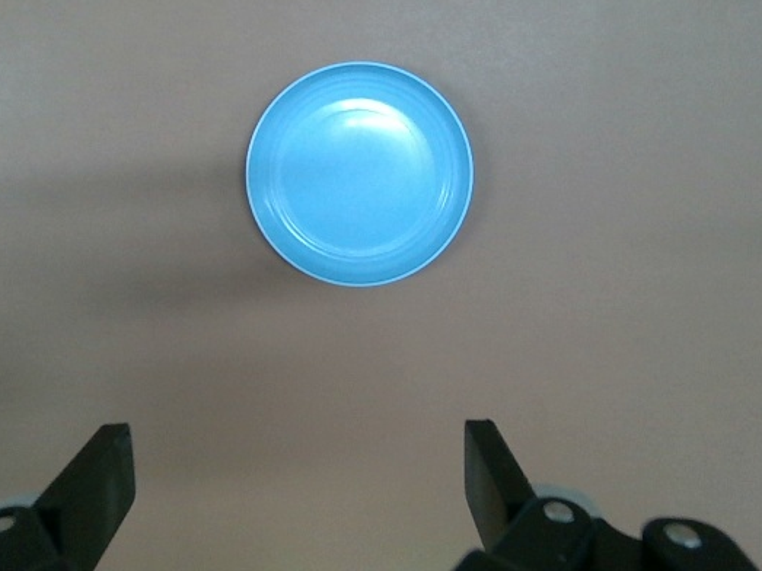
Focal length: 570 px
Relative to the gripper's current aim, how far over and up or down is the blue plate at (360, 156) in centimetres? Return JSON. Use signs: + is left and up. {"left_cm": -3.6, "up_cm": 8.0}
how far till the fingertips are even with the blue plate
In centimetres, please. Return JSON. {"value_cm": 35.2}
